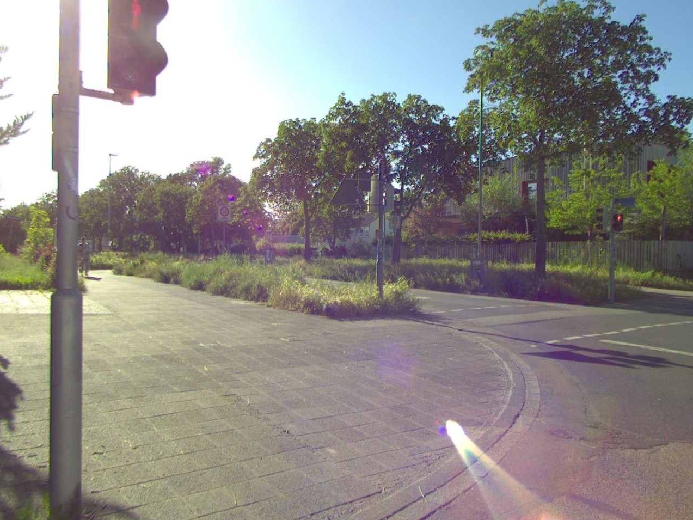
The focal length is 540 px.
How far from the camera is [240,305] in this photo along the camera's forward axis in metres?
12.5

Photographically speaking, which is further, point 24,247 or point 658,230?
point 658,230

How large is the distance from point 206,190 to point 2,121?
43146 mm

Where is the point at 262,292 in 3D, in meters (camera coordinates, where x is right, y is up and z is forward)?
(-2.31, -0.84, 14.50)

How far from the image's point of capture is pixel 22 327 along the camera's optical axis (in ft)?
26.1

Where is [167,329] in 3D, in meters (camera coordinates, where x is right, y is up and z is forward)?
(-3.00, -1.12, 8.77)

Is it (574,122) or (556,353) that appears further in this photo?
(574,122)

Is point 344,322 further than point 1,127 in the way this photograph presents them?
Yes

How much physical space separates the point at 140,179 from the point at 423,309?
69.8 m

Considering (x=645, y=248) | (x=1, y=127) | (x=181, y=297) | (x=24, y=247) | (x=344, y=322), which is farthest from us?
(x=645, y=248)

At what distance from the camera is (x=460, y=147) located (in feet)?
80.5

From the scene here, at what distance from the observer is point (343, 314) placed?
11751 millimetres

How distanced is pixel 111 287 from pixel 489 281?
13583mm

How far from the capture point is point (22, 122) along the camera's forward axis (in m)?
8.13

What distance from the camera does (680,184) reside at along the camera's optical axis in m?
31.7

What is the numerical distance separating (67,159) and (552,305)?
14765 mm

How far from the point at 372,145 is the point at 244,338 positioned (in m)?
21.8

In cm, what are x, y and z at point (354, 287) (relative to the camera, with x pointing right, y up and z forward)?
(16, -66, 1370)

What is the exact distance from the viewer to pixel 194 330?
8.77 metres

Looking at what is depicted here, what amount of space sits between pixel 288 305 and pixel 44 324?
561 cm

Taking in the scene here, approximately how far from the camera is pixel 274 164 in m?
34.9

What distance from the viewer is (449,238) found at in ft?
126

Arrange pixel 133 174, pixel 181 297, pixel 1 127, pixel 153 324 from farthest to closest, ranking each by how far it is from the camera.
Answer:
pixel 133 174 → pixel 181 297 → pixel 153 324 → pixel 1 127
